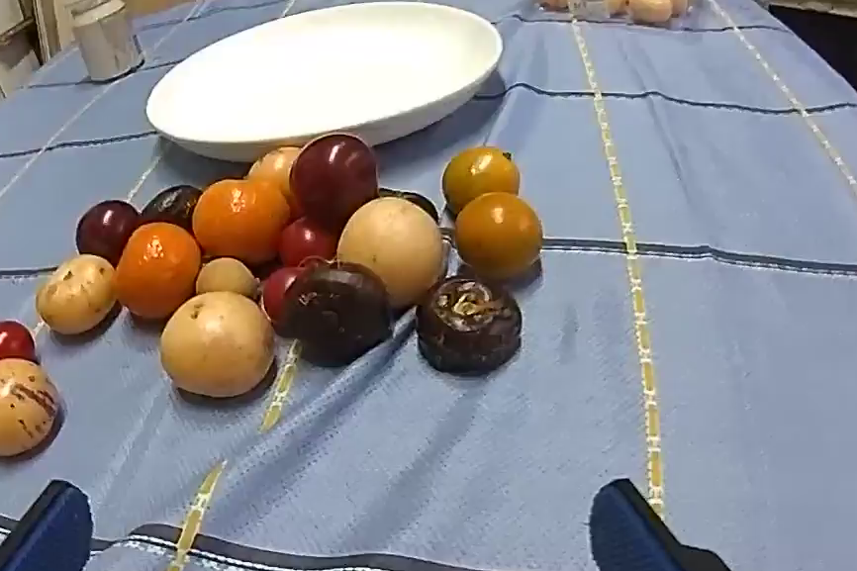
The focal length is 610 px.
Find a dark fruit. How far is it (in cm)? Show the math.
Location: (466, 320)
Edges: (416, 325), (521, 325)
Span in the image = 521 - 416 = 105 px
True span ≈ 4.1 cm
Distance = focal length · true span / span in the image = 610 · 4.1 / 105 = 23.8 cm
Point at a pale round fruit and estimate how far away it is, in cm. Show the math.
Location: (219, 333)
Edges: (160, 344), (273, 344)
Span in the image = 273 - 160 = 113 px
True span ≈ 4.5 cm
Distance = focal length · true span / span in the image = 610 · 4.5 / 113 = 24.3 cm
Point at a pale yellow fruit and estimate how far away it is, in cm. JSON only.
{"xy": [76, 297], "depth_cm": 28.2}
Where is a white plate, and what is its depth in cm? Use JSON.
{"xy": [378, 69], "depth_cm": 44.7}
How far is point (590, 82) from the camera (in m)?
0.388
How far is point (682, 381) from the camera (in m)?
0.208
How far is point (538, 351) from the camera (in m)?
0.235
